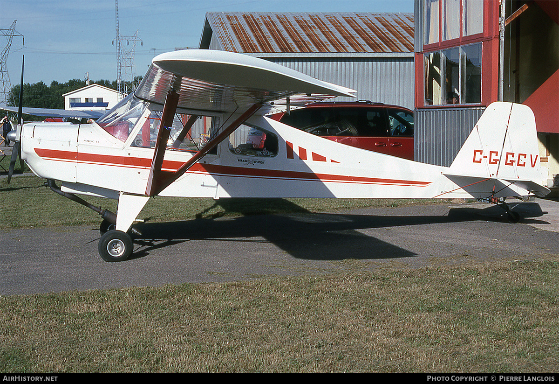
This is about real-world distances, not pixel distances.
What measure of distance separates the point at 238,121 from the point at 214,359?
144 inches

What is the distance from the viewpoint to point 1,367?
340cm

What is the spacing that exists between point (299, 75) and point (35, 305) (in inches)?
127

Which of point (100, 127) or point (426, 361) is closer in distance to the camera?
point (426, 361)

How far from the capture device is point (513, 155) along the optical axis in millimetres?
7750

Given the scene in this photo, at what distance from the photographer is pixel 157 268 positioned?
5988mm

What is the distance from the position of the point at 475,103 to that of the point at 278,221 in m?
4.56

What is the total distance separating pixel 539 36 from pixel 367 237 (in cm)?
788

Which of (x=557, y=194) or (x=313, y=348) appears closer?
(x=313, y=348)

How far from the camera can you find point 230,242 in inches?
294

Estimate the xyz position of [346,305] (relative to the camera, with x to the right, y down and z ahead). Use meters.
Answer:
(0.62, 1.04, 4.59)

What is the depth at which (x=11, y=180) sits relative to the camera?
15.6 m

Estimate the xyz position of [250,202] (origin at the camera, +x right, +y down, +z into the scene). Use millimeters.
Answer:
(-659, 247, 11477)

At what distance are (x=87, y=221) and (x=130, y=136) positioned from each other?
313 cm

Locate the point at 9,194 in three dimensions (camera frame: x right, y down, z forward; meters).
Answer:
(-6.90, 0.06, 12.74)

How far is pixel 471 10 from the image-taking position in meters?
9.84

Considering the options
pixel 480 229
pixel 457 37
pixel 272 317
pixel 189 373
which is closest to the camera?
pixel 189 373

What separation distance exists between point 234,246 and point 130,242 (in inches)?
59.2

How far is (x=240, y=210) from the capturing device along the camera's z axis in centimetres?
1040

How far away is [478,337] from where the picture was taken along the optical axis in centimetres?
384

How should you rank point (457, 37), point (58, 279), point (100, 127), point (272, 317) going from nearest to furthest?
point (272, 317) < point (58, 279) < point (100, 127) < point (457, 37)

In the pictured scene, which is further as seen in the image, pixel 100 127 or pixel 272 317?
pixel 100 127

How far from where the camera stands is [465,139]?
10086 mm
